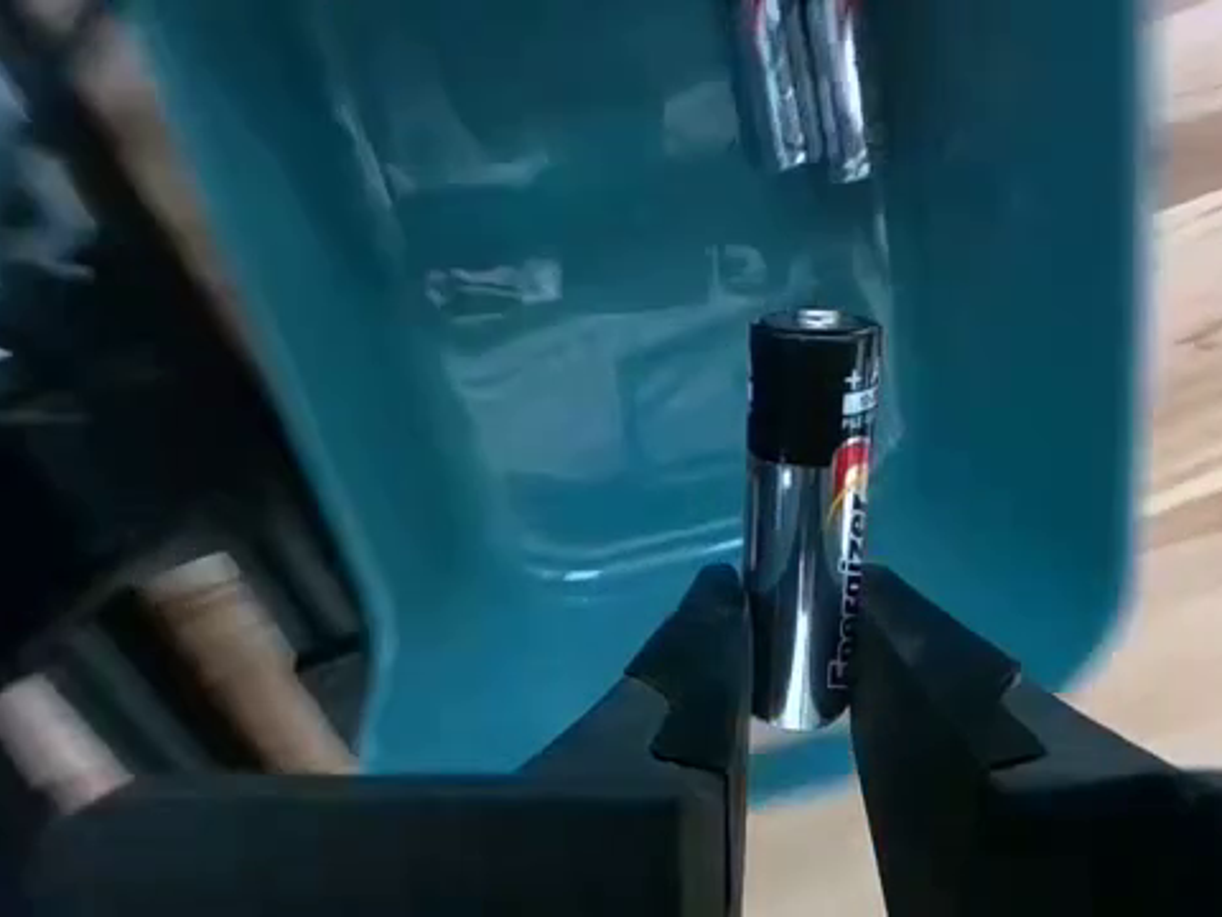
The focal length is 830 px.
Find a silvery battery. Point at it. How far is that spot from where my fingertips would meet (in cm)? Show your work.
Where the fingertips would meet: pixel (807, 609), depth ≈ 11.0 cm
Silvery battery: pixel (780, 105), depth ≈ 18.3 cm
Forward = object depth - fingertip depth = 18.3 - 11.0 = 7.3 cm
Right of the fingertips ≈ 0.1 cm
Down from the fingertips ≈ -9.9 cm
Total distance = √(forward² + right² + down²) = √(7.3² + 0.1² + (-9.9)²) = 12.3 cm
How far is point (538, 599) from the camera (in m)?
0.219
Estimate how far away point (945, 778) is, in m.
0.067
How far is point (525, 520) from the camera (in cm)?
21.5
